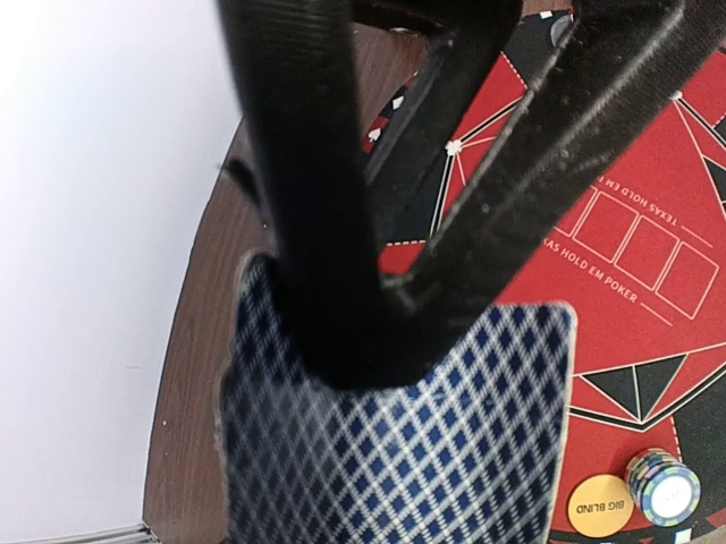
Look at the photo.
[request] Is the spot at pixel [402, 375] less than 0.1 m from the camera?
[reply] Yes.
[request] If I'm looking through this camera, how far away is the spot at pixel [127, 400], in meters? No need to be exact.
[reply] About 0.45 m from the camera.
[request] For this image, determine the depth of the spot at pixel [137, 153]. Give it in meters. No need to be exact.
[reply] I'd say 0.40 m.
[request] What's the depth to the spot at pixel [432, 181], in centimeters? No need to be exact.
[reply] It's roughly 32 cm from the lens.
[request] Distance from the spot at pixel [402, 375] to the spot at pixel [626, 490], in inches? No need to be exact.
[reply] Looks like 10 in.
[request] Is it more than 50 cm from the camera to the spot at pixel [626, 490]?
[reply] No.
